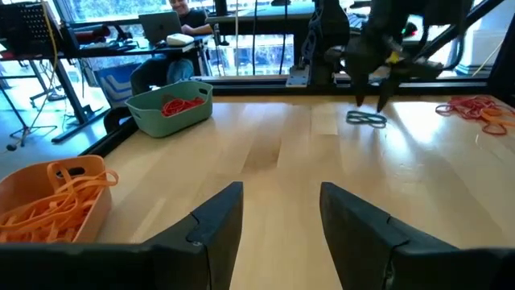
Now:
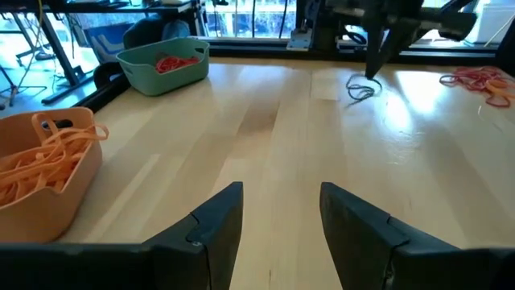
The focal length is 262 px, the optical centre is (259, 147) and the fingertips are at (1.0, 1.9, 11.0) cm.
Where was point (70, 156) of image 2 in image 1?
[82, 203]
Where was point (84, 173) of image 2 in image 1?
[94, 220]
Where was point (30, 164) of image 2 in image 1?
[44, 213]
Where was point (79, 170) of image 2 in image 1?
[90, 217]
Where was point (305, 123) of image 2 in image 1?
[307, 159]
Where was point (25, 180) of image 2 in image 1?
[38, 230]
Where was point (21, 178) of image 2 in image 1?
[34, 228]
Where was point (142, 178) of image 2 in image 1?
[149, 224]
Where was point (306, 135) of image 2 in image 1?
[308, 172]
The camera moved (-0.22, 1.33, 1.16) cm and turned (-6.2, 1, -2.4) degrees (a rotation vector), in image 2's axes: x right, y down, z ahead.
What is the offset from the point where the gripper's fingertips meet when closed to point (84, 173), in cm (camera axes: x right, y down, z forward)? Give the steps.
In image 1: (94, 220)
Lens distortion: small, but there's too little parallax to triangulate reliably
Estimated depth: about 25.6 cm
Right of the camera: about -17.4 cm
Down from the camera: about 2.6 cm
Offset = (right, down, depth) - fingertips = (-17.4, 2.6, 25.6) - (1.0, 1.9, 11.0) = (-18.4, 0.7, 14.6) cm
If I closed now, would that point be between the fingertips? no
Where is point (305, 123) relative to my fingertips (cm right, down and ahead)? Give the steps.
In image 1: (307, 159)
Lens distortion: small
Corrected for the turn = (307, 159) rotated by (6.2, -1, 2.4) degrees = (302, 133)
Disparity in y = 133 - 123 = 10 px
Pixels from centre = 133 - 147 = -14 px
Depth = (focal length * move down - pixels from centre * move ahead) / disparity = (262 * 1.33 - (-14) * 1.16) / 10 = (348.46 - (-16.24)) / 10 = 364.7 / 10 = 36.5 cm
Right of the camera = (x - centre x) * depth / focal length = (305 - 259) * 36.5 / 262 = 6.4 cm
Down from the camera = (y - centre y) * depth / focal length = (123 - 147) * 36.5 / 262 = -3.3 cm
Offset = (right, down, depth) - fingertips = (6.4, -3.3, 36.5) - (1.0, 1.9, 11.0) = (5.4, -5.2, 25.5) cm
If I closed now, would that point be between the fingertips? no
